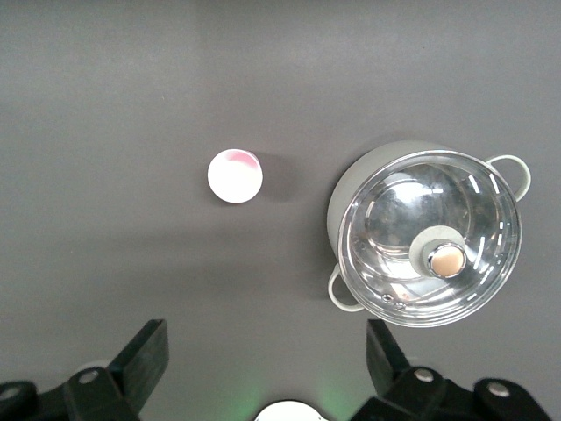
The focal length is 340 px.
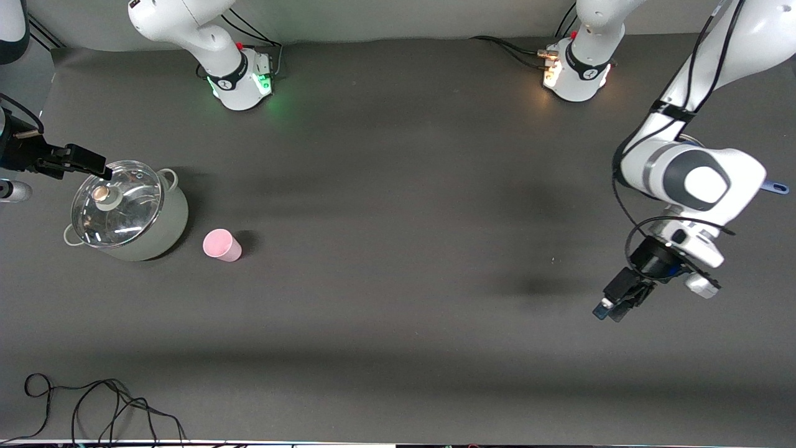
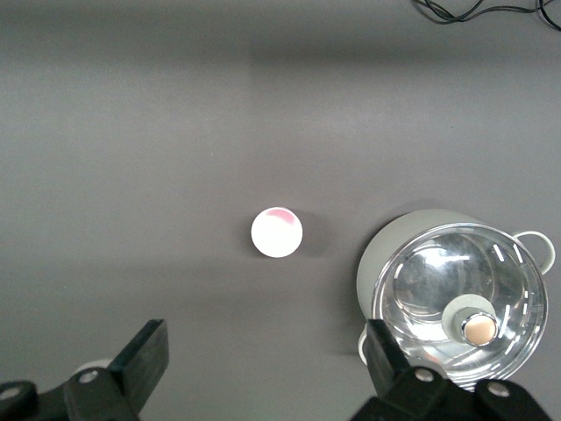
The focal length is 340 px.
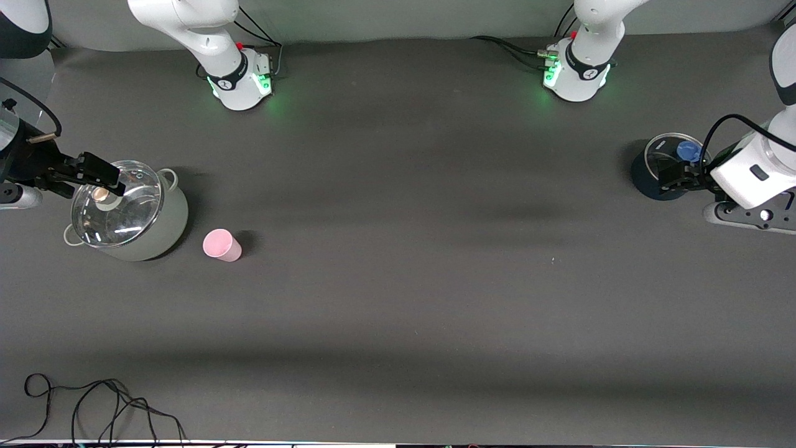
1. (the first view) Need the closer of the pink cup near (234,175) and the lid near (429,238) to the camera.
The lid
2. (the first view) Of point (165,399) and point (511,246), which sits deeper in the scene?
Point (165,399)
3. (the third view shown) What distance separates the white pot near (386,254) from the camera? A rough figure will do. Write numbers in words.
Four hundred eighty-four millimetres
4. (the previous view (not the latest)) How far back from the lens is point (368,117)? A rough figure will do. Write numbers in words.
Five hundred sixty-five millimetres
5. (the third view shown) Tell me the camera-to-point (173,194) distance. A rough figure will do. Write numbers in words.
Five hundred ninety-three millimetres
